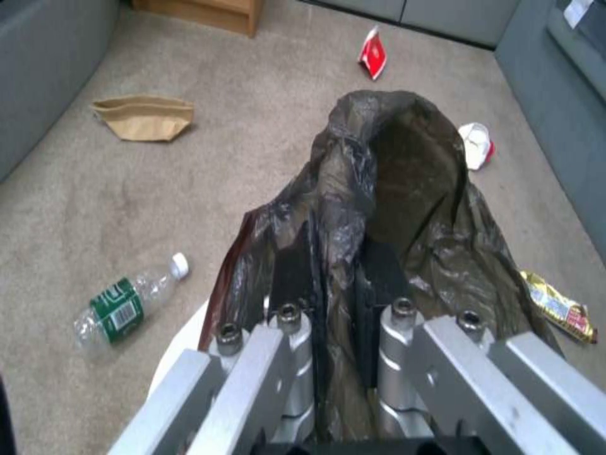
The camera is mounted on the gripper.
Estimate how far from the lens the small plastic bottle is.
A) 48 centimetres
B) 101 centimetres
A)
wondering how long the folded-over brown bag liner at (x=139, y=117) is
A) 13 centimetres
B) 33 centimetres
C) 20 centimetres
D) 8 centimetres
C)
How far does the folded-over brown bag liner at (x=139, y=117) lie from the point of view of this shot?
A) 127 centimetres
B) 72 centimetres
B)
